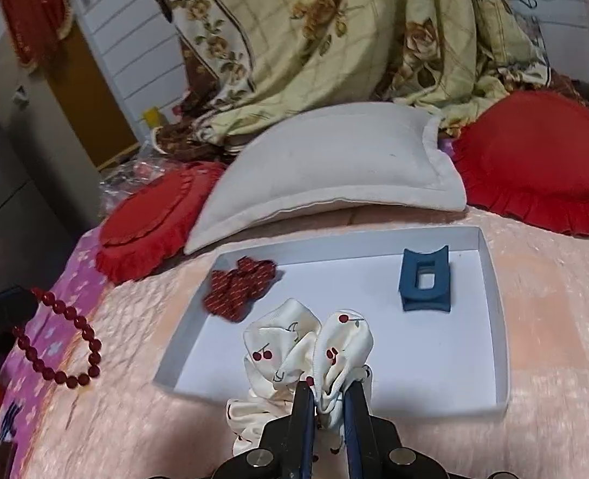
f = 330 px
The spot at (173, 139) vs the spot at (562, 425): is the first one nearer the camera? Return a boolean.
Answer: false
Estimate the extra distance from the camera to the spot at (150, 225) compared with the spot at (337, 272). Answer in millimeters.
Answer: 175 mm
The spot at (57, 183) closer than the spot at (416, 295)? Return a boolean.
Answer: false
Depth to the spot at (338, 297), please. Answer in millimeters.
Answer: 352 mm
